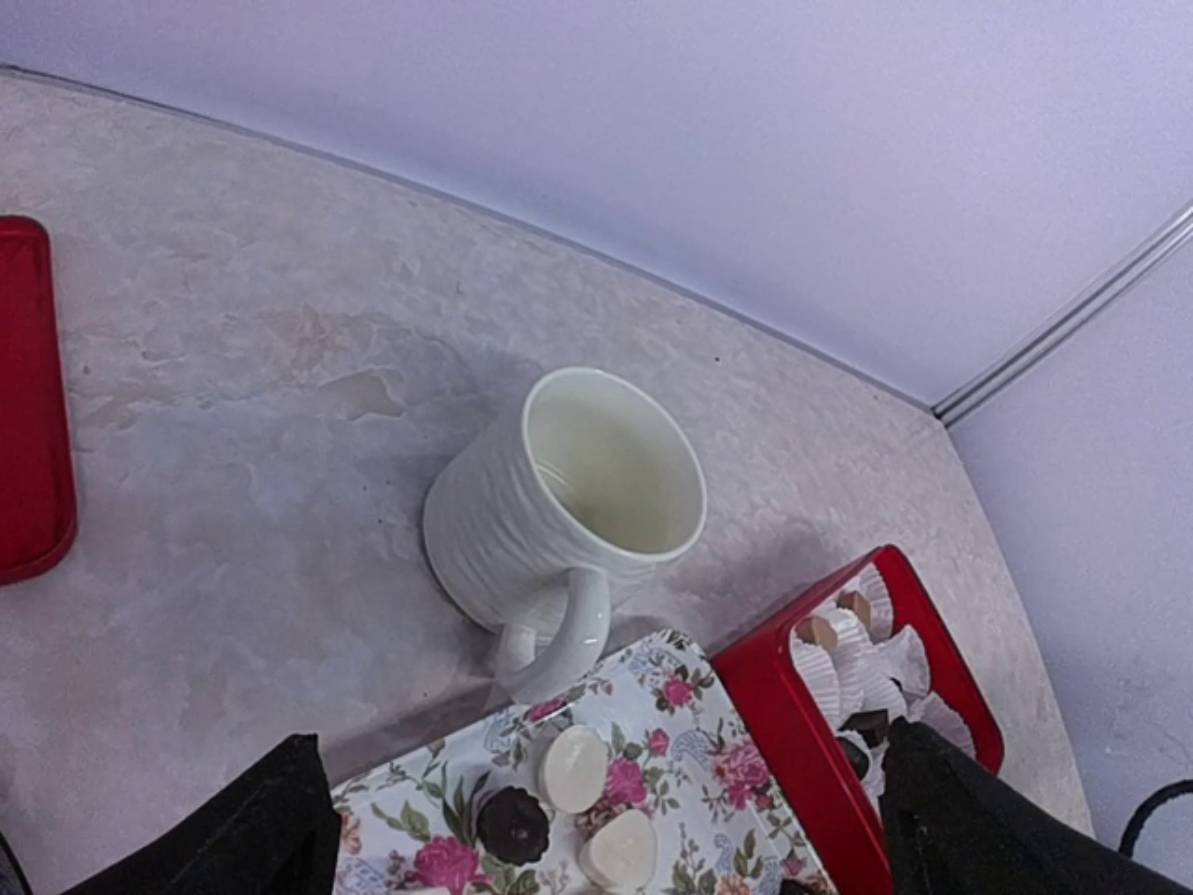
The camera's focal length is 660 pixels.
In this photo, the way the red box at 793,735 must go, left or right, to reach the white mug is left.
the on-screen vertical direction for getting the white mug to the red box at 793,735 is down
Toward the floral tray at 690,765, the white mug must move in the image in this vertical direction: down.
